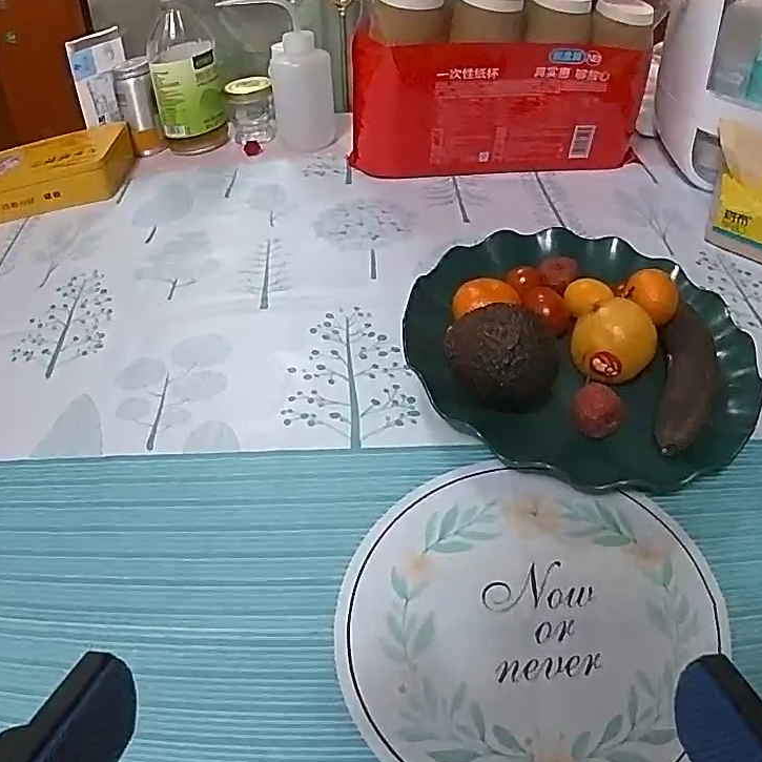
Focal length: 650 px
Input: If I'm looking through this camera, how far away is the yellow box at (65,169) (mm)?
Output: 538 millimeters.
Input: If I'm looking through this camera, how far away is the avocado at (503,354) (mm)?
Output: 348 millimeters.
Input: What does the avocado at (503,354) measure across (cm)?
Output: 5.7 centimeters.
